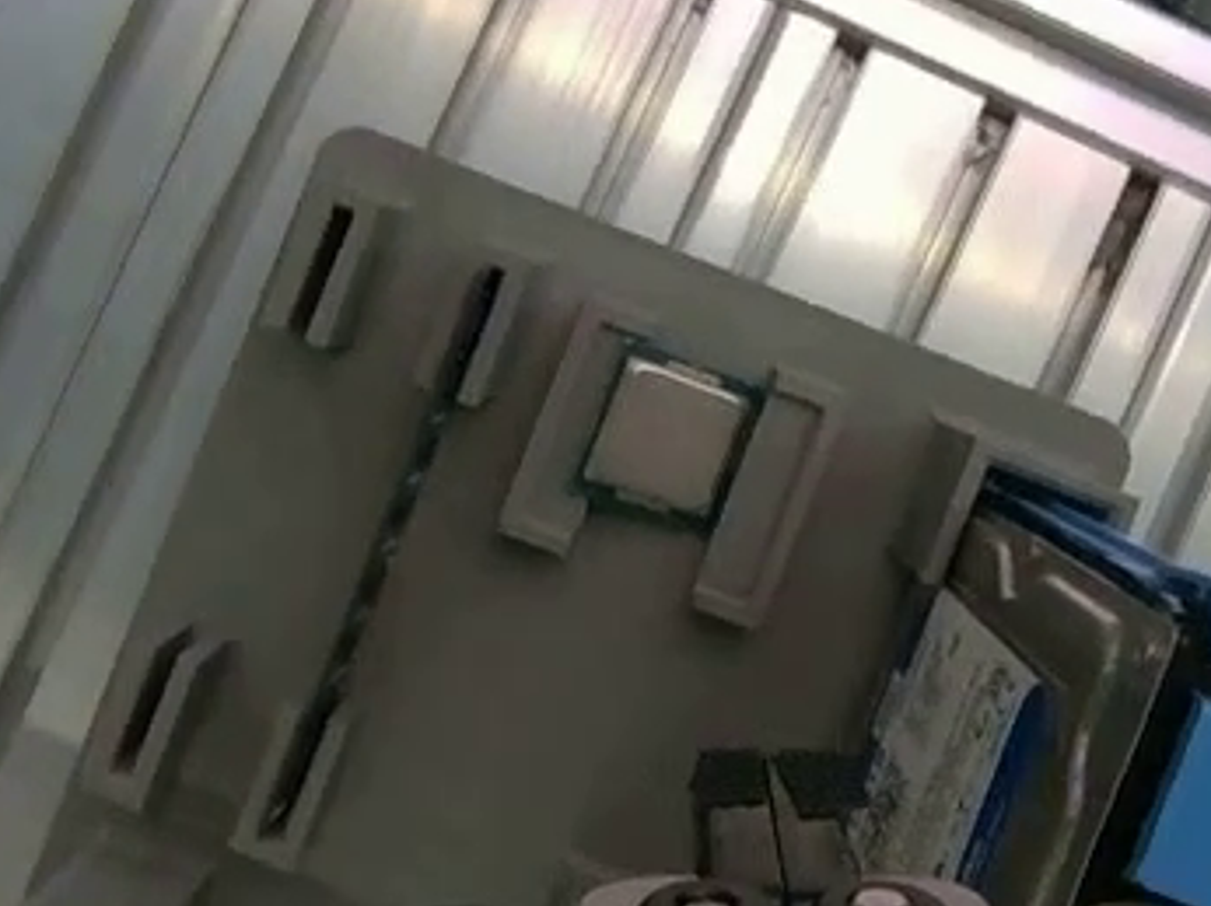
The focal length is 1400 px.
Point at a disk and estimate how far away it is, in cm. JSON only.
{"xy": [992, 725], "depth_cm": 23.6}
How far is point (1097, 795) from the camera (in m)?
0.19
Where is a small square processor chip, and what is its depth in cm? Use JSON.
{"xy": [652, 432], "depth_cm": 32.0}
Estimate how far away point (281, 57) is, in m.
0.34
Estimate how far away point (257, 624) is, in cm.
32.6
